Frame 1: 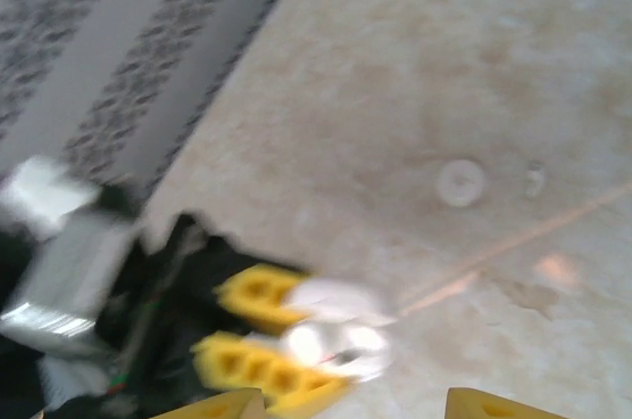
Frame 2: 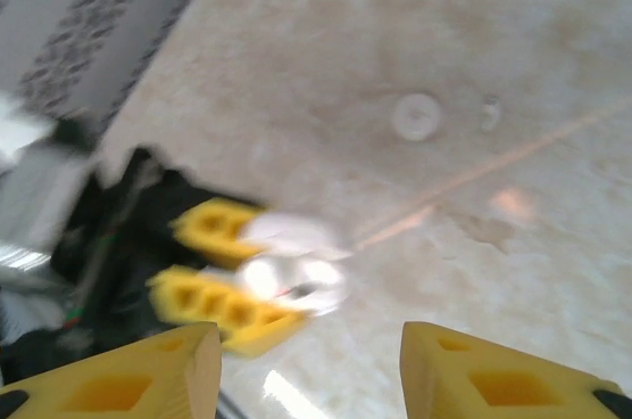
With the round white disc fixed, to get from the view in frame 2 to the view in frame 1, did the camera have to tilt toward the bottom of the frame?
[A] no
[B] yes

A

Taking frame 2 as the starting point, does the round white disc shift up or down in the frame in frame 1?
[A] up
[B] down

B

